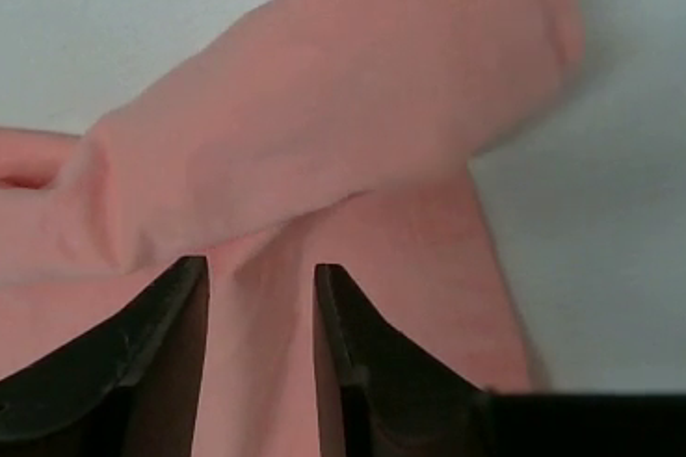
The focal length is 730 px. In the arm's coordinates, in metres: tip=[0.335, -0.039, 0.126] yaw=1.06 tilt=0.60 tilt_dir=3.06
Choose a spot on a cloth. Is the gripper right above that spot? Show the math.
Cloth: at (326, 134)
Spot straight below the gripper: (350, 156)
Offset right in the image: about -0.008 m
Offset up in the image: about 0.007 m
Image right, in the arm's axes = (cos(yaw), sin(yaw)) = (cos(1.06), sin(1.06)) = (0.489, 0.872)
Image up, in the arm's axes = (-sin(yaw), cos(yaw)) = (-0.872, 0.489)
Move = offset right * image right + offset up * image up = -0.008 * (0.489, 0.872) + 0.007 * (-0.872, 0.489) = (-0.010, -0.004) m
Target = tip + move = (0.335, -0.039) + (-0.010, -0.004) = (0.325, -0.043) m
Distance to move = sqrt((-0.010)^2 + (-0.004)^2) = 0.011 m
Lined up (within 0.02 m)? 0.011 < 0.02, so yes
